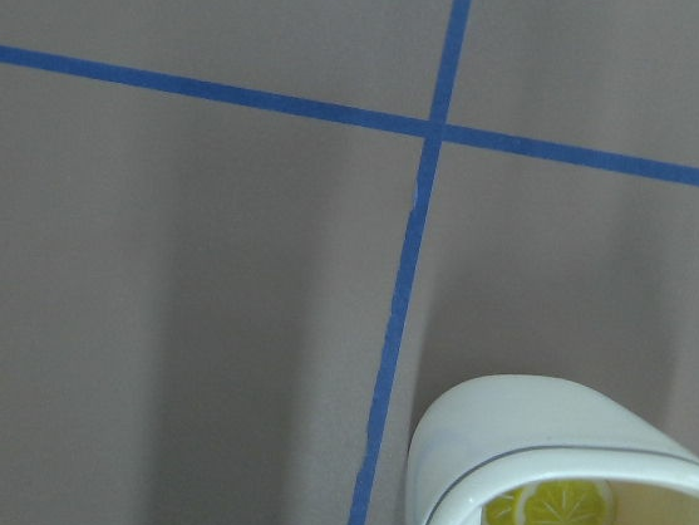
Q: I'd like the distance from the camera to the surface at column 84, row 280. (Unit: cm)
A: 35.1
Q: The surface at column 262, row 126 is how far from the camera? (Unit: cm)
A: 33.7
Q: Can you tell how far the surface at column 90, row 9 is from the camera? (Unit: cm)
A: 33.7
Q: In this photo, does the surface at column 554, row 362 lie less than 24 centimeters from the point the shot was taken from? Yes or no?
A: no
Q: Depth of the surface at column 673, row 180 from the viewer? (Unit: cm)
A: 32.9
Q: Depth estimate for the surface at column 348, row 410, please. (Unit: cm)
A: 35.0
